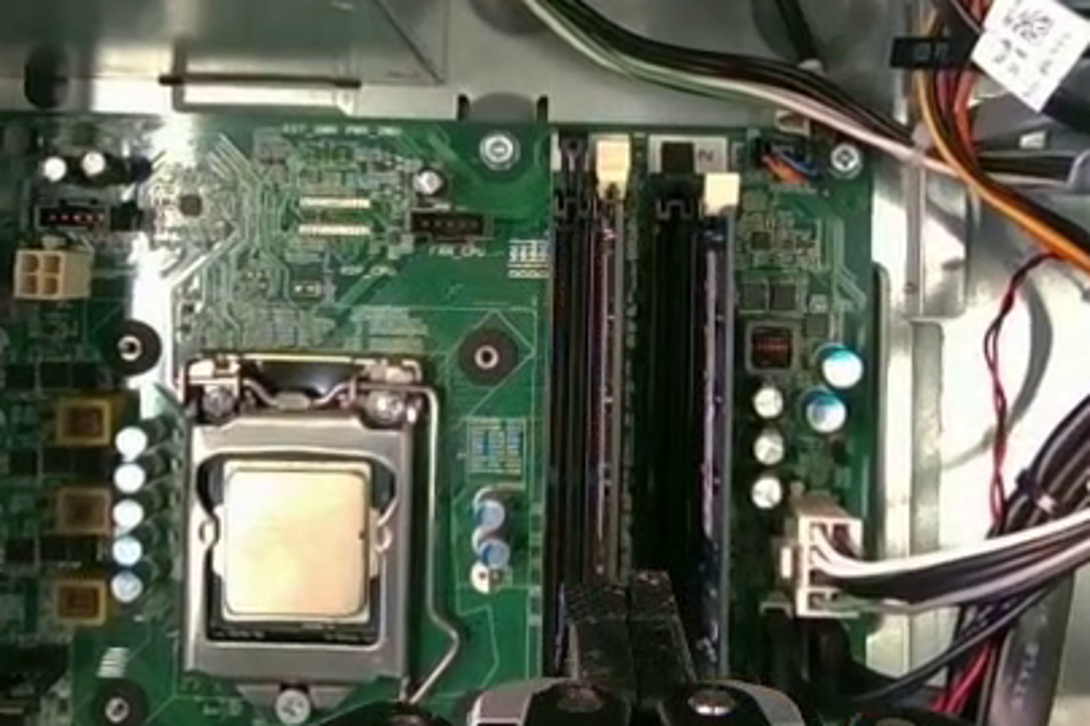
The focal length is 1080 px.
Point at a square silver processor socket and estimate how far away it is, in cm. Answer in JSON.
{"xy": [290, 557], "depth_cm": 21.4}
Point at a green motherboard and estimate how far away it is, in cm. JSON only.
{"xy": [14, 317], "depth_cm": 22.2}
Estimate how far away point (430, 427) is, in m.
0.218
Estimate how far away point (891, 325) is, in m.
0.228
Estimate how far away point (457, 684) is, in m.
0.217
